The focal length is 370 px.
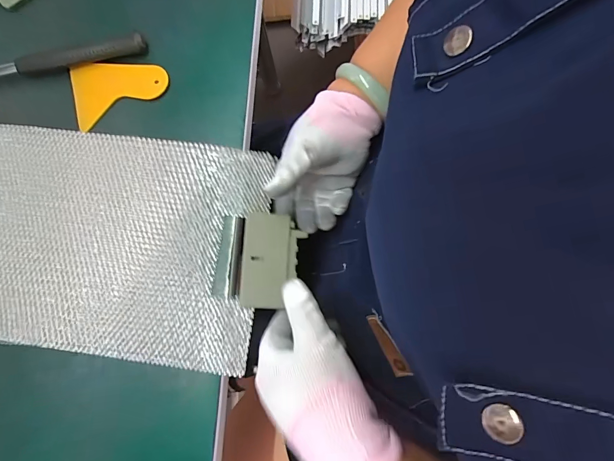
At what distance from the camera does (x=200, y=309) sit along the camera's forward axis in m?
0.324

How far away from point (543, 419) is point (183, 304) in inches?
10.75

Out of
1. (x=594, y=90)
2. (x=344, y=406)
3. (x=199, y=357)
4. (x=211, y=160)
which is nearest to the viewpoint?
(x=594, y=90)

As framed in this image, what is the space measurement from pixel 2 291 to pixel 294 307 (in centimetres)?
27.5

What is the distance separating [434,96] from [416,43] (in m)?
0.032

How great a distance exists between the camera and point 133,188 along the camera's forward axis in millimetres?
346

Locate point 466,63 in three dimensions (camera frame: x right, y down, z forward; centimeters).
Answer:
(7.9, -8.2, 18.0)

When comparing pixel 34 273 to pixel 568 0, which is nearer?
pixel 568 0

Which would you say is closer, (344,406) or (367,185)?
(344,406)

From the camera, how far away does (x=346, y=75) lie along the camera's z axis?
332mm

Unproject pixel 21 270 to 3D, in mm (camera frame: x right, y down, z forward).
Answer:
(-263, 37, 335)

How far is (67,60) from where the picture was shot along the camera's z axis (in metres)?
0.376

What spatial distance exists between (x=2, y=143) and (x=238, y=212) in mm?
249

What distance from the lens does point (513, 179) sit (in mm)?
149

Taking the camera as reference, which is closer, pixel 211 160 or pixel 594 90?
pixel 594 90

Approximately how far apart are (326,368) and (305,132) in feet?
0.655

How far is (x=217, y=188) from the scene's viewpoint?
346 millimetres

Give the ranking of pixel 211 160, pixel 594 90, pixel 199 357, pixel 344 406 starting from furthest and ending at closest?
pixel 211 160 → pixel 199 357 → pixel 344 406 → pixel 594 90

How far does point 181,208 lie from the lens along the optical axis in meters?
0.341

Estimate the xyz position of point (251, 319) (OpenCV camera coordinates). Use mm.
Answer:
(-49, 79, 323)

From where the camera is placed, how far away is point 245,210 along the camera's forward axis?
1.126 ft

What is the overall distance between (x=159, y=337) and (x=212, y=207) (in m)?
0.124

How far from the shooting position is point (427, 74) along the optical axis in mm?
187
